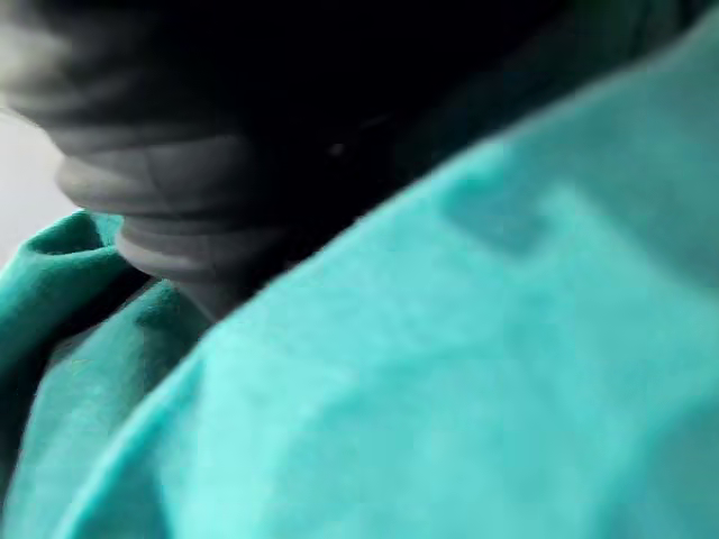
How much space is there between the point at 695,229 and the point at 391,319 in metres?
0.040

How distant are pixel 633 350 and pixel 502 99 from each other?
50mm

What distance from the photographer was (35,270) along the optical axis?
3.16 inches

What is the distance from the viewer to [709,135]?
4.5cm

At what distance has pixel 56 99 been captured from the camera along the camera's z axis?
1.99 inches

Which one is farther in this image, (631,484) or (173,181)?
(173,181)

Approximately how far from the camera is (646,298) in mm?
42

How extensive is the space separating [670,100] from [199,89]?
2.63 inches

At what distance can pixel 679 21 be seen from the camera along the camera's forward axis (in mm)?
85

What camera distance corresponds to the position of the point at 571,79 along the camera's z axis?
0.207 feet

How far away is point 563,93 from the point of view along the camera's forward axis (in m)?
0.063

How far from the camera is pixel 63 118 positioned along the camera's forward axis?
0.053m

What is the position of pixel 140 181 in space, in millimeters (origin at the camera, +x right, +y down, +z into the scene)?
(-36, -17, 58)

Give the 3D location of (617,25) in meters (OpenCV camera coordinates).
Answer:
(0.049, -0.047, 0.061)

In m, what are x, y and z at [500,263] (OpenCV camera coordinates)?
(0.021, -0.003, 0.049)

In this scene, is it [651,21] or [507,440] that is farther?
[651,21]

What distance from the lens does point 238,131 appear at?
5.5 cm

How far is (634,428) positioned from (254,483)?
45 mm

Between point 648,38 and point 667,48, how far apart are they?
11 millimetres
